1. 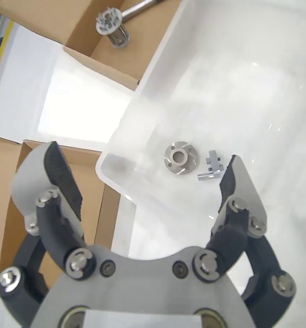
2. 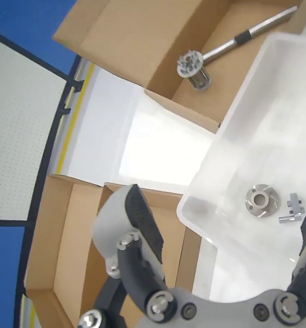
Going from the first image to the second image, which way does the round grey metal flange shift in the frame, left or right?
Right.

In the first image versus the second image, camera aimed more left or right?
Right.

